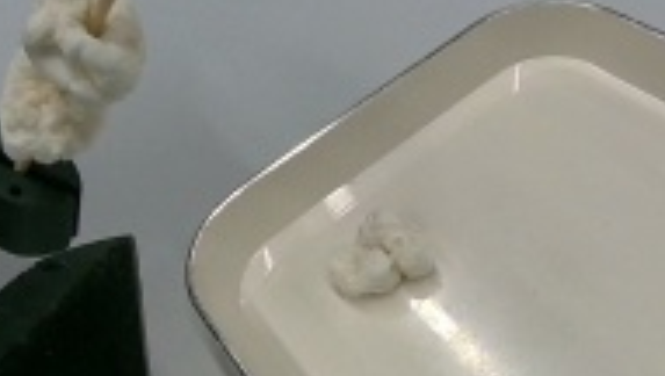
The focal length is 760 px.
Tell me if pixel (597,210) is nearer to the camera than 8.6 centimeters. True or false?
False.
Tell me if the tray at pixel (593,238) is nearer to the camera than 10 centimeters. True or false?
False.
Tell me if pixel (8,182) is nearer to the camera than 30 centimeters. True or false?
True.
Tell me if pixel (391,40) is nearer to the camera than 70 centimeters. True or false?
True.
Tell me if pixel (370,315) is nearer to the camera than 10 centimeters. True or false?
False.
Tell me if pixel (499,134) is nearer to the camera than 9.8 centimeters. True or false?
False.
